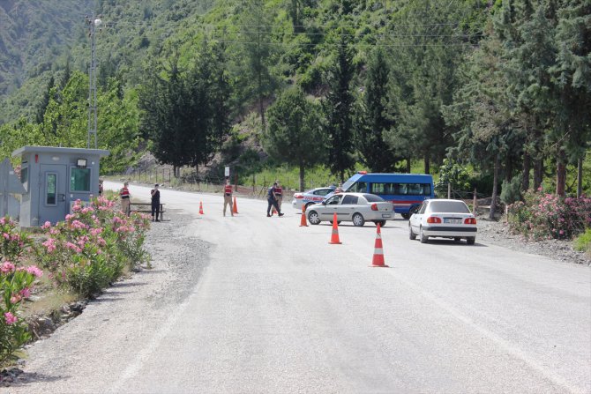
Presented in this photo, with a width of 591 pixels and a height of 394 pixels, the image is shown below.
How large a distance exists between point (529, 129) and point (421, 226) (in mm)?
14421

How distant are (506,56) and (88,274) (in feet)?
78.4

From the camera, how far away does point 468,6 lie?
2938 inches

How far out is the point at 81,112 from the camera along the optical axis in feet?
189

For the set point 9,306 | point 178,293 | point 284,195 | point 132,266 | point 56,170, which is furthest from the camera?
point 284,195

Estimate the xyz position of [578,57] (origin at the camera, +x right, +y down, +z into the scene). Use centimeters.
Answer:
(997, -492, 2658)

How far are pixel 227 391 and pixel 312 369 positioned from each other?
3.91ft

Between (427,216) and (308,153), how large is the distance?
4238cm

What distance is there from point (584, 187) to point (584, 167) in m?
7.19

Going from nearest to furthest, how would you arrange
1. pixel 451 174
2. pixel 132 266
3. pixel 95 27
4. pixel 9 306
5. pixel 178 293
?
pixel 9 306
pixel 178 293
pixel 132 266
pixel 95 27
pixel 451 174

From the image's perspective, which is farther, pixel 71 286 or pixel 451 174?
pixel 451 174

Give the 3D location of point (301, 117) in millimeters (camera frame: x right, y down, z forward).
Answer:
(523, -7245, 68750)

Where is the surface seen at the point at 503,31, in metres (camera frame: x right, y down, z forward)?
(10.18, -8.12, 36.91)

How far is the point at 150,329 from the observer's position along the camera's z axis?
1041 cm

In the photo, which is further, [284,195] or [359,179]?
[284,195]

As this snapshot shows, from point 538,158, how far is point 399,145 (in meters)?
24.8

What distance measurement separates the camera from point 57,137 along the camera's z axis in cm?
5544

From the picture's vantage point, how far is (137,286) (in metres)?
15.4

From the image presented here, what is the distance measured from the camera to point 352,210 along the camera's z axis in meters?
35.8

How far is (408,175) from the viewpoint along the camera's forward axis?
4400 centimetres

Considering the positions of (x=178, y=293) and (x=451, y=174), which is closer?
(x=178, y=293)

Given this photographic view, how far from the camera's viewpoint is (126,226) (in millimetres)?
17828

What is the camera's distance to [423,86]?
188 feet
